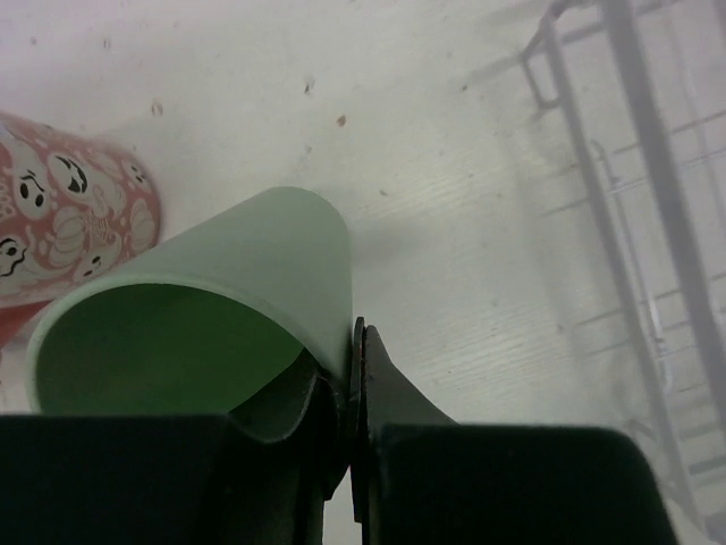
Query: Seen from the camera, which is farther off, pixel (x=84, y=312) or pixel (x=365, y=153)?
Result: Pixel (x=365, y=153)
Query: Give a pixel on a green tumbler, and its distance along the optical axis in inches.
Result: (x=228, y=284), 3.9 in
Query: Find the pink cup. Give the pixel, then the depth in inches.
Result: (x=68, y=216), 7.2 in
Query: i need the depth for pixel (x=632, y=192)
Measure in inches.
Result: 9.6 in
